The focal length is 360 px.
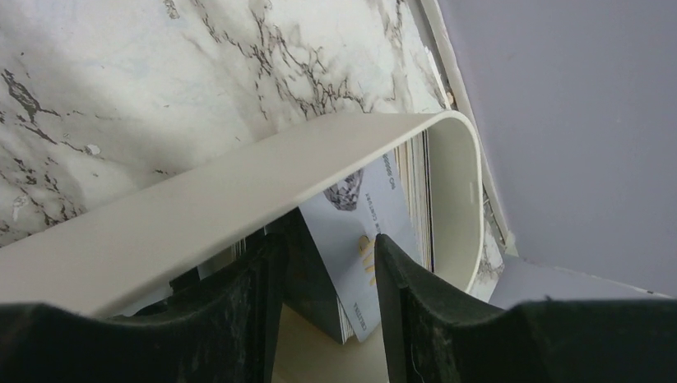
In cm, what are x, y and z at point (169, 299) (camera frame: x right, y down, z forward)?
(-3.9, 2.5, 8.1)

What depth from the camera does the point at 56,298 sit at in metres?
0.079

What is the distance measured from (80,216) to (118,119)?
0.039 m

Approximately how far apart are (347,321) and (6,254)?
12.5 cm

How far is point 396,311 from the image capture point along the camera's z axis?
8.6cm

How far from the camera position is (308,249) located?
0.471 feet

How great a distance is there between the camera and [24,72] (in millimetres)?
115

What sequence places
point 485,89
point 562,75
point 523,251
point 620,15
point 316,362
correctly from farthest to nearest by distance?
point 523,251
point 485,89
point 562,75
point 620,15
point 316,362

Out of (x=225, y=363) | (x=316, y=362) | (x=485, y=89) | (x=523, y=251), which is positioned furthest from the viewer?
(x=523, y=251)

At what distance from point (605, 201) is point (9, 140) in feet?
1.342

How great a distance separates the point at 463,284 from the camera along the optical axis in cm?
18.9

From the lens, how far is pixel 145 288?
0.076 metres

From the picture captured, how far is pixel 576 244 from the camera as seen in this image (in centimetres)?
39.6

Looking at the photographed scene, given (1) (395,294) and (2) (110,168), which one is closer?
(1) (395,294)

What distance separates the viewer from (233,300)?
0.080 metres

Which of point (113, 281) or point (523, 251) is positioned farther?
point (523, 251)

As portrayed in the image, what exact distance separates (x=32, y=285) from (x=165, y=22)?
105mm

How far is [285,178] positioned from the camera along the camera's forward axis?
0.115 m

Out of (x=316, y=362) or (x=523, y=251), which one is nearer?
(x=316, y=362)

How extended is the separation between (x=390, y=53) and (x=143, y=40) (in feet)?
0.492

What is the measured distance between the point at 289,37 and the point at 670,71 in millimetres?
228

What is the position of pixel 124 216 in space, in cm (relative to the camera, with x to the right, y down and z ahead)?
(-7.2, 0.8, 11.9)

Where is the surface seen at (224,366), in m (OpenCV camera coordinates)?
(-0.023, 0.036, 0.072)
